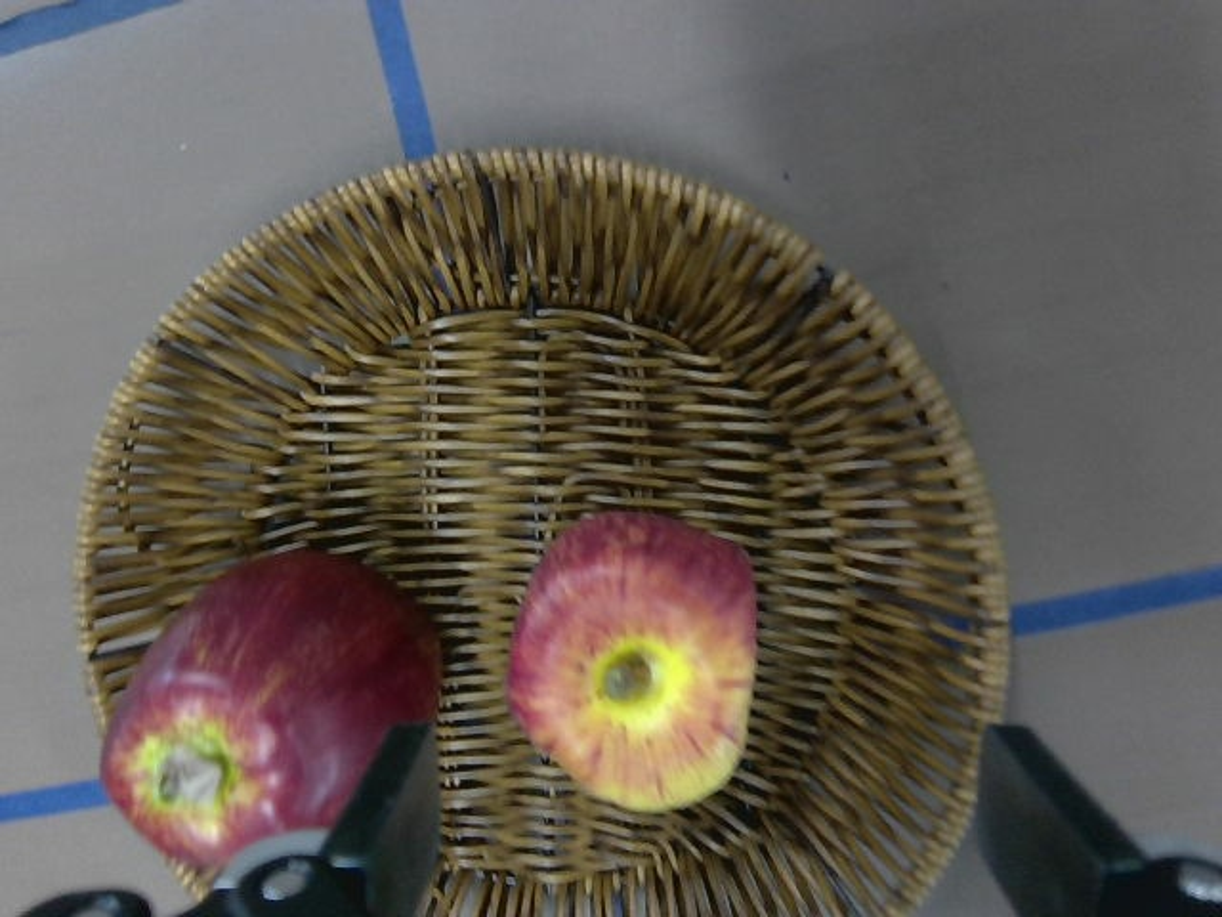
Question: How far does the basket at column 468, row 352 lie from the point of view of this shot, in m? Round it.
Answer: The basket at column 468, row 352 sits about 0.28 m away.

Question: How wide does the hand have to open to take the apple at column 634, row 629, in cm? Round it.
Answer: Approximately 6 cm.

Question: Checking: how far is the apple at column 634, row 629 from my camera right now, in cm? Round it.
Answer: 22 cm.

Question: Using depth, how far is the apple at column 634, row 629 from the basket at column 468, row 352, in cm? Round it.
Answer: Around 11 cm, point to point.

